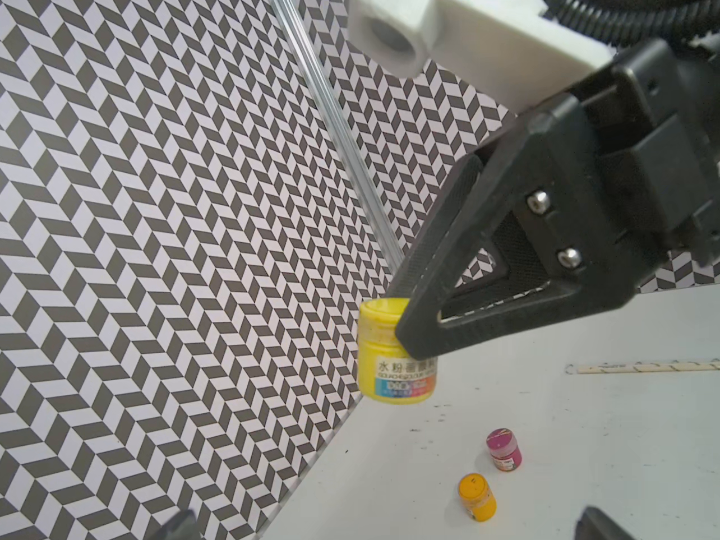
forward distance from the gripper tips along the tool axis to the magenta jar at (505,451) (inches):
10
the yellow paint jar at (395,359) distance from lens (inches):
6
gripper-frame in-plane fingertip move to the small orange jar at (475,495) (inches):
right 4 and down 10
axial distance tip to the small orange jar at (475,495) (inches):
8
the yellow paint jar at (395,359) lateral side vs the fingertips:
right
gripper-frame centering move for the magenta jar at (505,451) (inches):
right 6 and down 10
